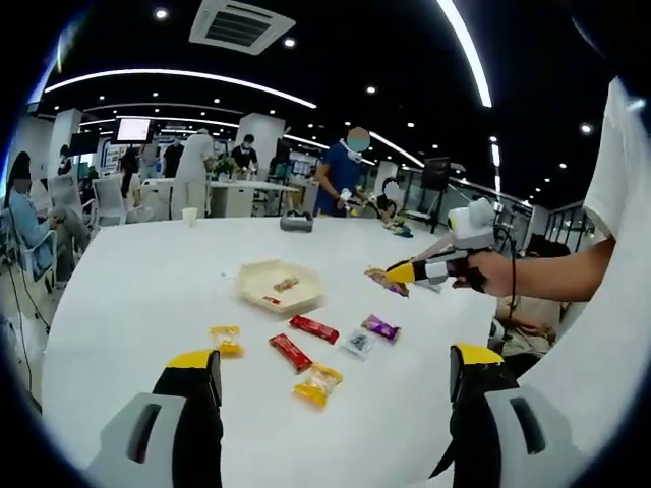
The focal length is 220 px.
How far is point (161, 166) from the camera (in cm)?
368.5
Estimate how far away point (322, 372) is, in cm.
28.8
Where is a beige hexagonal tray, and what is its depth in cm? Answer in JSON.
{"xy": [258, 277], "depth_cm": 53.8}
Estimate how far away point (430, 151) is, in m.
5.121
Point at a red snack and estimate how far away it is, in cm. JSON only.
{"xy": [306, 324], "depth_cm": 39.6}
